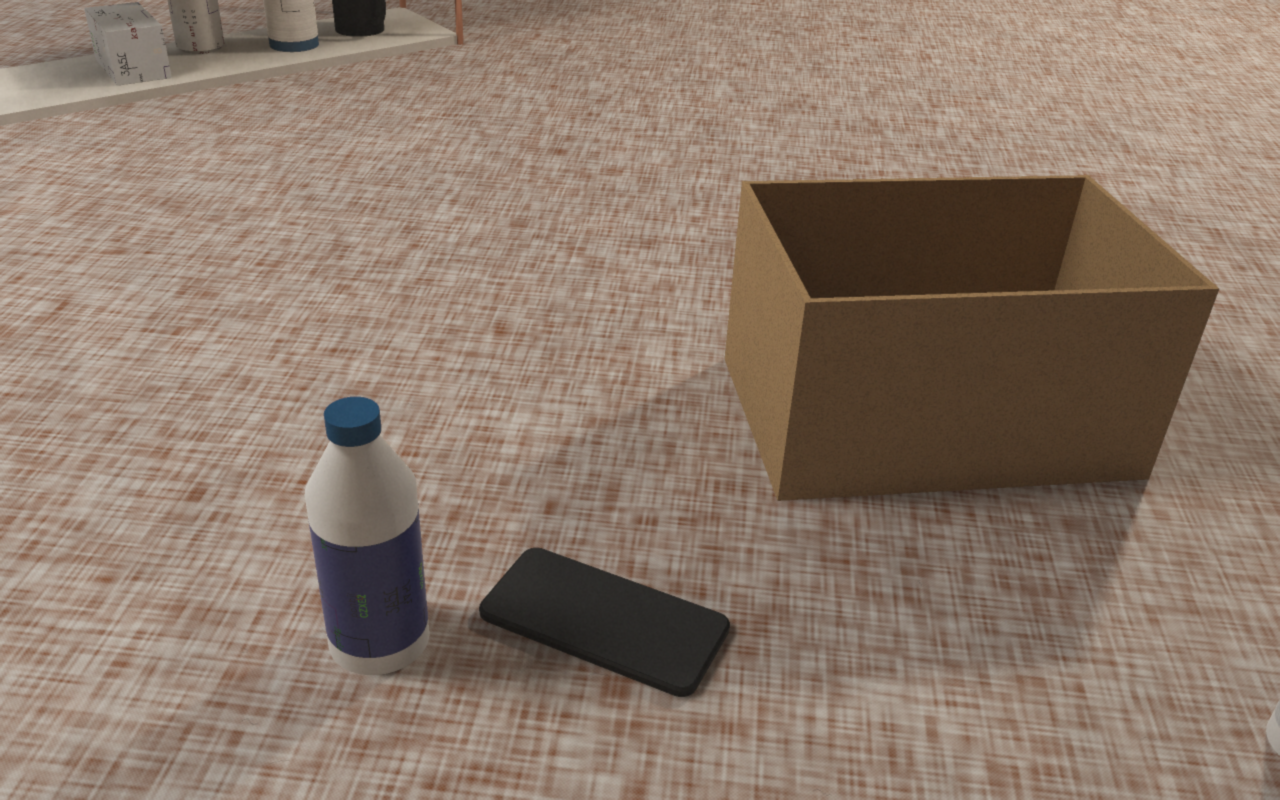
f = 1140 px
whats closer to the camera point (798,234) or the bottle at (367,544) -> Going with the bottle at (367,544).
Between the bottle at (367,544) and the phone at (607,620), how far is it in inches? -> Just about 6.8 inches.
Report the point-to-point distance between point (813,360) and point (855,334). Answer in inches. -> My estimate is 1.3 inches.
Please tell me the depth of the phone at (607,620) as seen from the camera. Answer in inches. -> The camera is 28.8 inches from the phone at (607,620).
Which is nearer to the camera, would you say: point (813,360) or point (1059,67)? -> Point (813,360) sits closer.
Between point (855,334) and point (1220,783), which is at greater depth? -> Point (855,334) is further.
